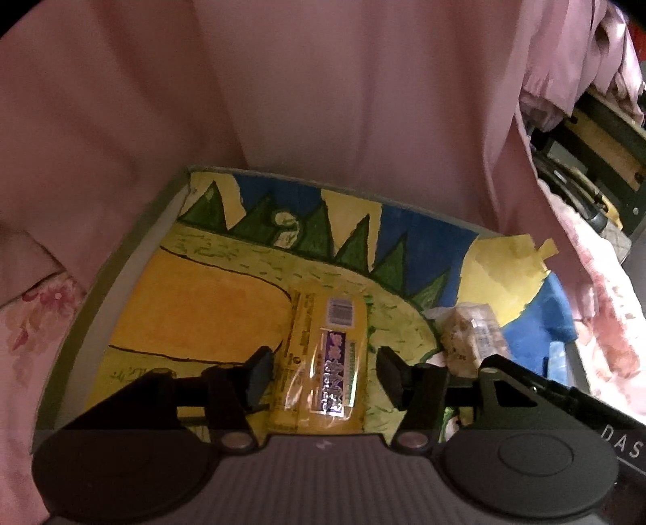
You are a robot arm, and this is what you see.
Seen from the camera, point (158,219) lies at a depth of 18.5 cm.
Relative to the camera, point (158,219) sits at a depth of 18.5 cm.
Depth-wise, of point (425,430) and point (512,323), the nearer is point (425,430).
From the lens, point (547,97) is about 39.5 cm away.
